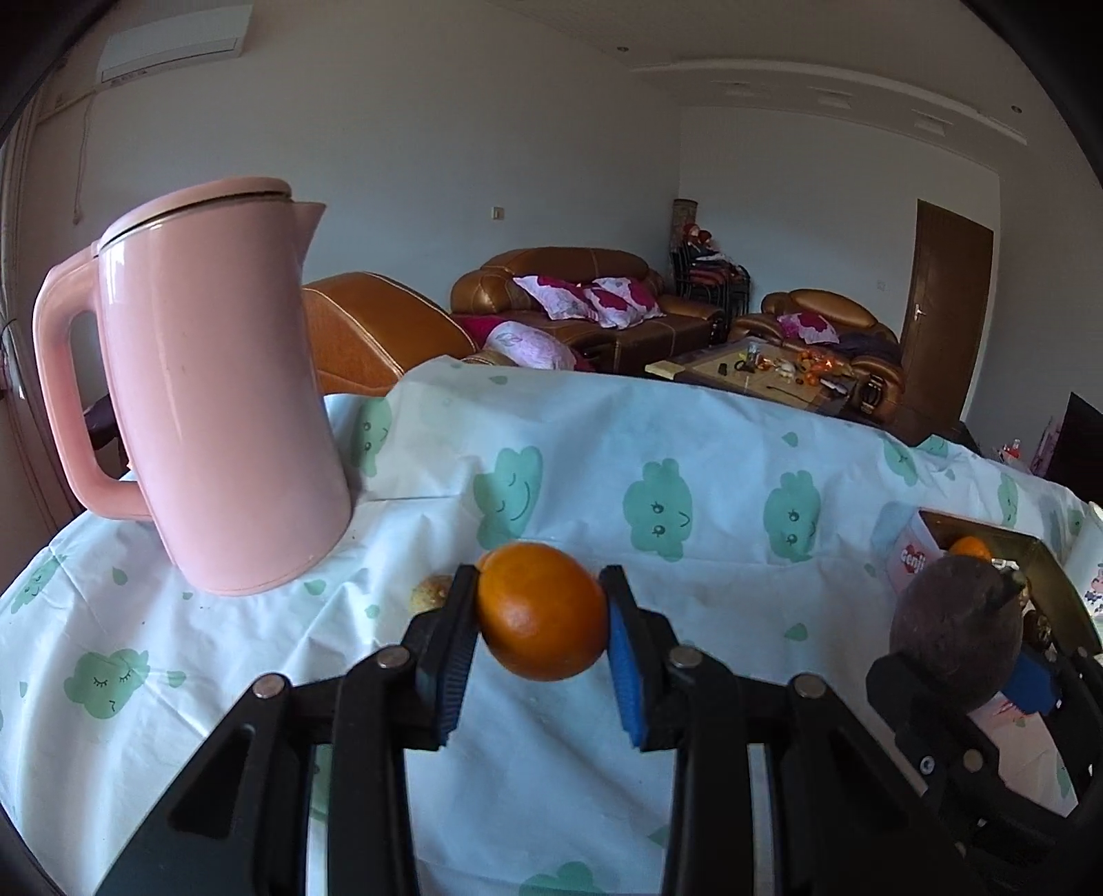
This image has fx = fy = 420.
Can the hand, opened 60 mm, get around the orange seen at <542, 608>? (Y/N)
Y.
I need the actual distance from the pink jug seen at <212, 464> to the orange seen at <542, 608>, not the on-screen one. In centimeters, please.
18.1
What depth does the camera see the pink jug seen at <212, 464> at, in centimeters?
16.4
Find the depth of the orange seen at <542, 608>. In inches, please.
3.8
